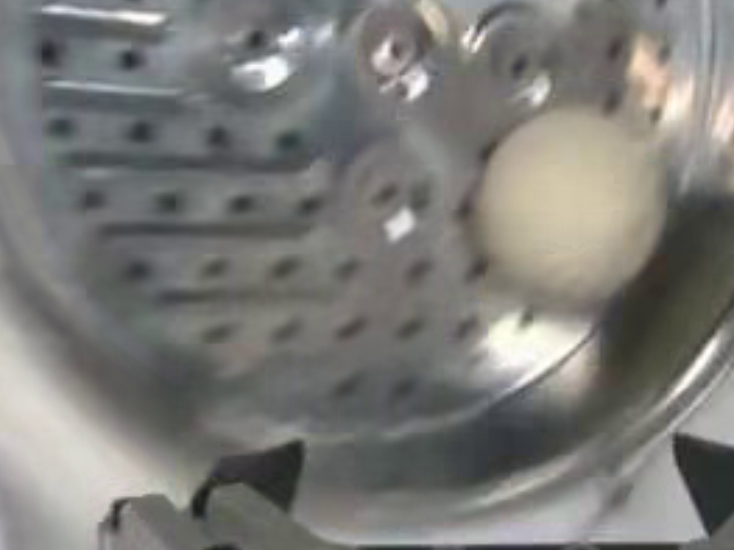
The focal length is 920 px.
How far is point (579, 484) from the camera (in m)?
0.32
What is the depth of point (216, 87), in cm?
31.3
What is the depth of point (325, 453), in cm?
32.4
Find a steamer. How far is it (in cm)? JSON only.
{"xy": [252, 29], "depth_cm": 31.4}
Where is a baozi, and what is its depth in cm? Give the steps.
Pixel: (570, 199)
Opposite edges: (529, 291), (615, 119)
Size in pixels = √((615 - 529)² + (291 - 119)²) = 192 px
Actual size ≈ 7.3 cm
Depth = focal length × actual size / size in pixels = 920 × 7.3 / 192 = 35.0 cm
